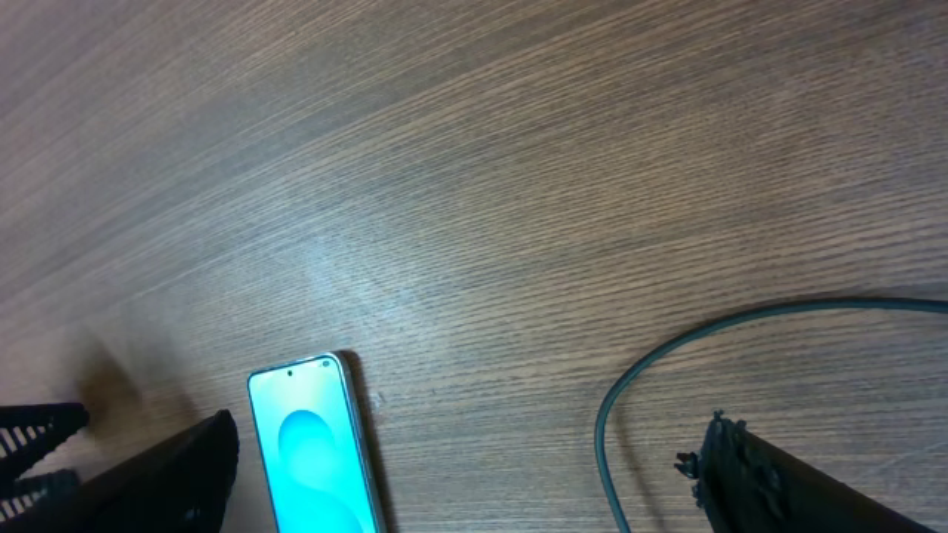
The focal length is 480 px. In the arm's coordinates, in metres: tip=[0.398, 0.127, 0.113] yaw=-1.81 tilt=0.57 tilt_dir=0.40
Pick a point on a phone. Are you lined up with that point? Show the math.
Phone: pixel (323, 495)
Going straight down, the gripper lands at: (571, 352)
Gap right in the picture ≈ -0.131 m
Gap up in the picture ≈ -0.083 m
Picture right, in the arm's axes = (cos(yaw), sin(yaw)) = (cos(-1.81), sin(-1.81)) = (-0.237, -0.972)
Picture up, in the arm's axes = (-sin(yaw), cos(yaw)) = (0.972, -0.237)
Move = gap right · picture right + gap up · picture up = -0.131 · (-0.237, -0.972) + (-0.083) · (0.972, -0.237) = (-0.050, 0.147) m
Target = tip + move = (0.398, 0.127) + (-0.050, 0.147) = (0.348, 0.274) m
Length of the move = √((-0.050)² + 0.147²) = 0.155 m
Lined up (within 0.02 m)? 0.155 ≥ 0.02, so no
